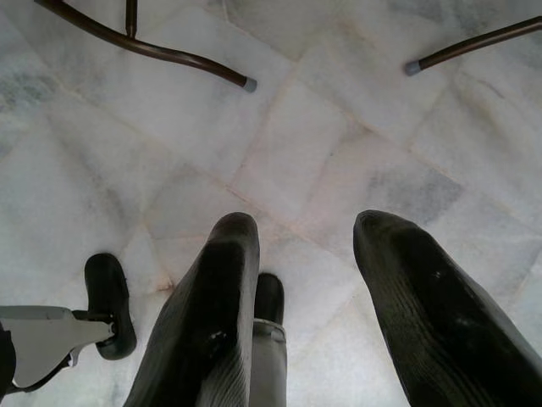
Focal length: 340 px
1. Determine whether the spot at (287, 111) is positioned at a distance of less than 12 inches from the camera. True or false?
False
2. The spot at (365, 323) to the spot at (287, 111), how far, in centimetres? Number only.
44.0
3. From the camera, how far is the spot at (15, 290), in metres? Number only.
0.664
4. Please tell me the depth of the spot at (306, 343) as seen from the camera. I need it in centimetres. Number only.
64.8
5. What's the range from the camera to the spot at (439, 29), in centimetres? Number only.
71.8
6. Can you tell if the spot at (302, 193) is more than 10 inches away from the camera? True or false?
True
